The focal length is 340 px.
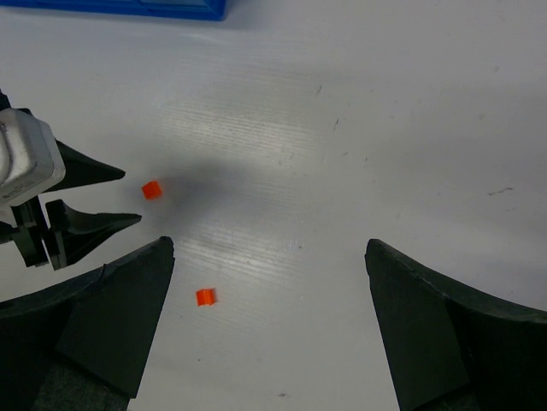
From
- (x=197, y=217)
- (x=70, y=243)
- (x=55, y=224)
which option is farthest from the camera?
(x=197, y=217)

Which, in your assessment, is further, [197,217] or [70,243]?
[197,217]

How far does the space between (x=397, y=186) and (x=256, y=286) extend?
6.72 inches

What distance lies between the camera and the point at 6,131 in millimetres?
171

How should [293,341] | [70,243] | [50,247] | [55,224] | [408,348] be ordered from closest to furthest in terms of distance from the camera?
1. [408,348]
2. [55,224]
3. [50,247]
4. [70,243]
5. [293,341]

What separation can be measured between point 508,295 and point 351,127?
198mm

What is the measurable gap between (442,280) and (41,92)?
0.500 meters

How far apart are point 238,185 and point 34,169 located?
7.54 inches

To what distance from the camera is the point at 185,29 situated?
355 mm

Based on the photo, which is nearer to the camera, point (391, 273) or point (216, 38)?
point (391, 273)

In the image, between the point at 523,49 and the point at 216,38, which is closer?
the point at 523,49

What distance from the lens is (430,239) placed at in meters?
0.297

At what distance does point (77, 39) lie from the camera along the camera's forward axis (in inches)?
15.62

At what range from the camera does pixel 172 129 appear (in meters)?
0.366

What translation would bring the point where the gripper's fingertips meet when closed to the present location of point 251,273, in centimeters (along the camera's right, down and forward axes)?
(-2.5, 5.4, 19.9)

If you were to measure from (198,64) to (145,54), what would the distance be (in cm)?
6.9

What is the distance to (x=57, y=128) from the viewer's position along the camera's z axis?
0.413m

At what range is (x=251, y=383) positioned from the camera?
0.356m

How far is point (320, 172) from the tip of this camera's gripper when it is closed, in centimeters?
18.5

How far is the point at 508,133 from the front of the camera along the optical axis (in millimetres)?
275

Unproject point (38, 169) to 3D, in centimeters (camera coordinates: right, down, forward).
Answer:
(-13.0, -1.8, 17.9)

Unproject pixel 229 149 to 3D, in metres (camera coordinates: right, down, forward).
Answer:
(-0.053, -0.056, 0.348)

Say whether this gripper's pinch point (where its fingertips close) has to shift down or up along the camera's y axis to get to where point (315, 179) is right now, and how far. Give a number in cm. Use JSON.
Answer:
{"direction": "up", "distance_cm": 4.2}

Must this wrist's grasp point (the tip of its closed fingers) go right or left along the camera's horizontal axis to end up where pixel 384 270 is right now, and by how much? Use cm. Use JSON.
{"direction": "right", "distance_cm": 4.3}

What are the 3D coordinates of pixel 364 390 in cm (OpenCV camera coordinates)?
(8.1, 18.0, 32.2)

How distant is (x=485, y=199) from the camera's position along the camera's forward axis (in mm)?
283

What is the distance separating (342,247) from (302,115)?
0.436 ft
